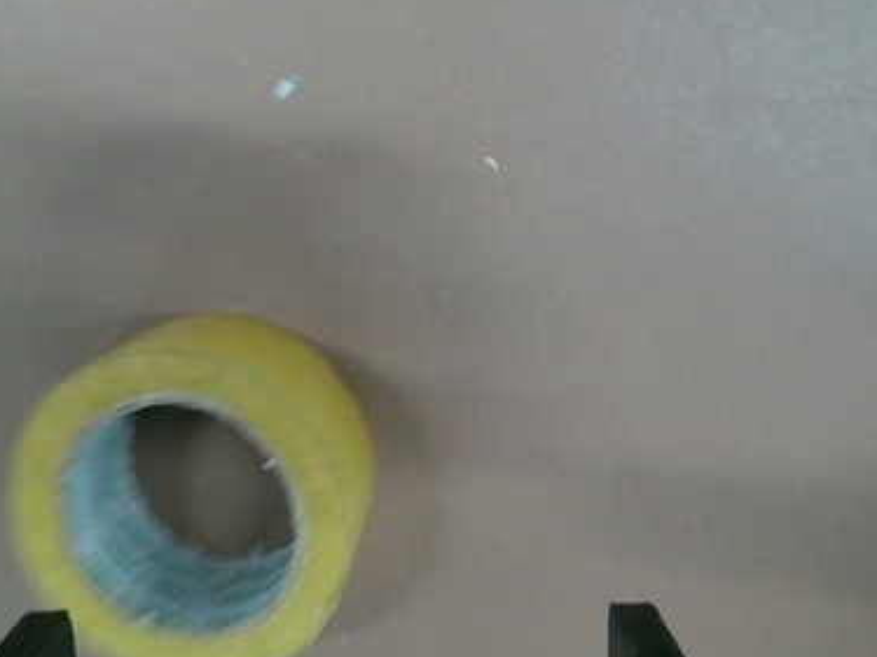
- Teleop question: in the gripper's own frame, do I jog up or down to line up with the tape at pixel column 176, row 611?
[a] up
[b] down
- b
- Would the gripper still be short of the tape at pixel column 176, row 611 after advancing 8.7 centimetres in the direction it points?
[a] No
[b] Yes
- b
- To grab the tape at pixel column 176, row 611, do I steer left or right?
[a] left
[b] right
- a
